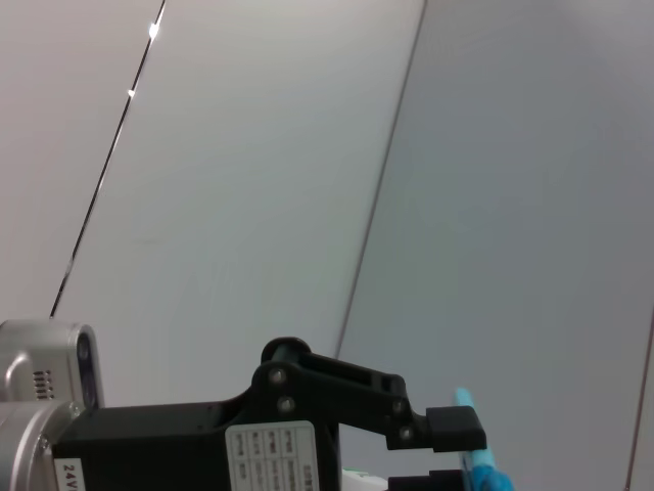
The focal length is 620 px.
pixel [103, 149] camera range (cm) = 71.4
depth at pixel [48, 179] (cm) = 67.8
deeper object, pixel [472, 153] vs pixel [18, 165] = pixel [472, 153]
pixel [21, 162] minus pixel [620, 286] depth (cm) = 10.3
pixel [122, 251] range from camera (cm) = 71.8
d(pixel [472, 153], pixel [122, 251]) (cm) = 43.3
